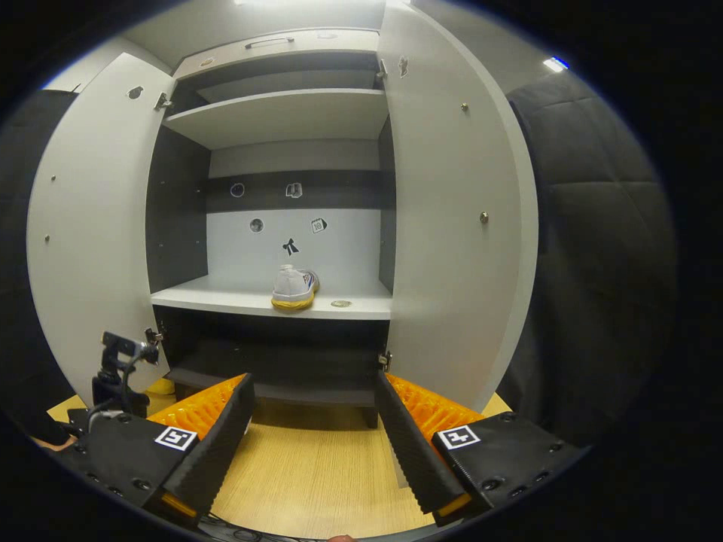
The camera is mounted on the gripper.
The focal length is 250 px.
### What distance is point 237,254 from the camera at? [cm] Roughly is fine. Format: JSON
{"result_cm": 62}

### What distance is point 175,204 from the camera at? [cm] Roughly is fine. Format: JSON
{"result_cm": 42}

### What distance is point 295,217 from the camera at? [cm] Roughly is fine. Format: JSON
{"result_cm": 62}

